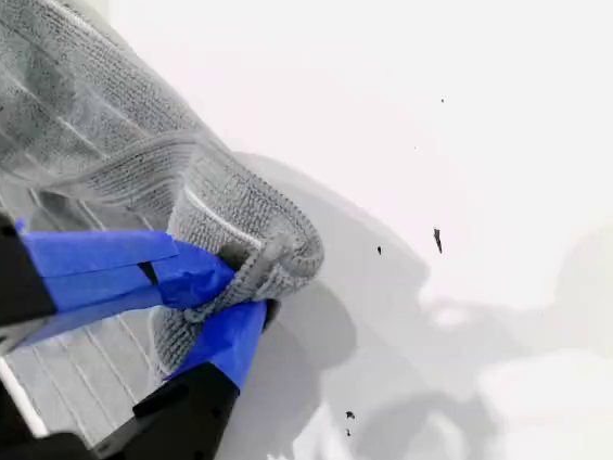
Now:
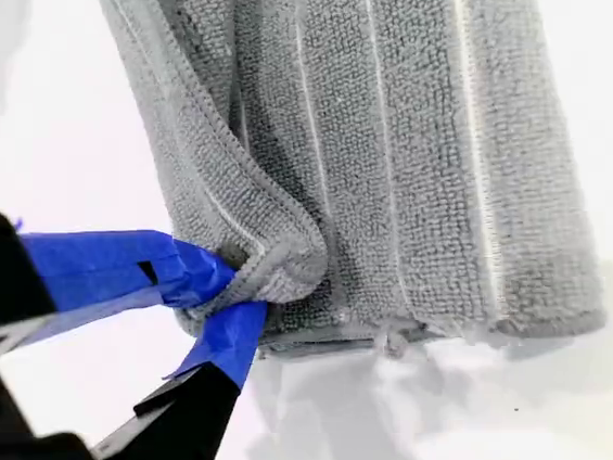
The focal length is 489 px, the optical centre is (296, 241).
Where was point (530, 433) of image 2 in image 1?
out of view
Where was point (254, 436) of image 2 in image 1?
out of view
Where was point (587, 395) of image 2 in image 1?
[278, 440]
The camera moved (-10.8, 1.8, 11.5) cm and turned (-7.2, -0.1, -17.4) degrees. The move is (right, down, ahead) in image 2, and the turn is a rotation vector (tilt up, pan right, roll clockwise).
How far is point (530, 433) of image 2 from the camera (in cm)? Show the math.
Same point in image 1: out of view, so can't triangulate
Depth by eye ≈ 13.5 cm
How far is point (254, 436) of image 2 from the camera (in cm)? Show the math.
Same point in image 1: out of view, so can't triangulate
Depth by eye ≈ 17.8 cm
